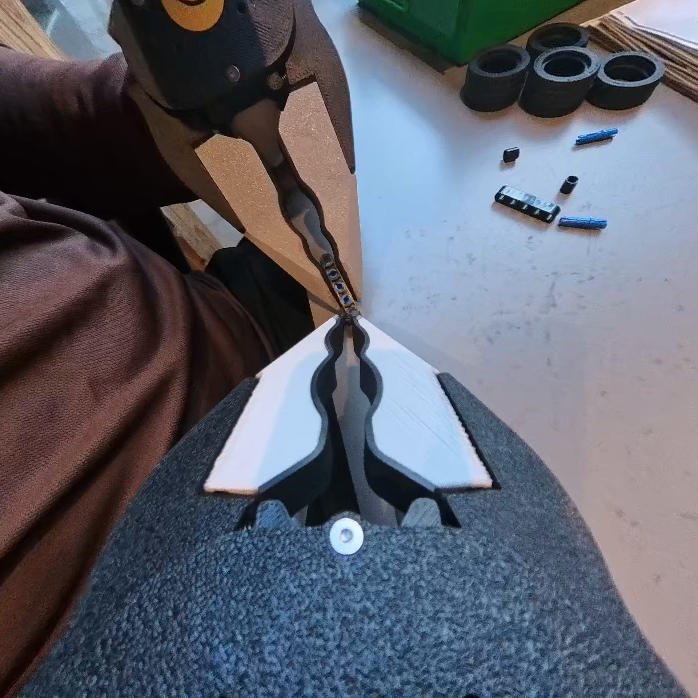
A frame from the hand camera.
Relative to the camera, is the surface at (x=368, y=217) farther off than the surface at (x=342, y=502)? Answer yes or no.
Yes
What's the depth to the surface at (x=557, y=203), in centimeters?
19.0 cm
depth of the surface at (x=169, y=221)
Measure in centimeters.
75.6 cm
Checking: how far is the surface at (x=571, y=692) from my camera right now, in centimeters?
3.7 cm
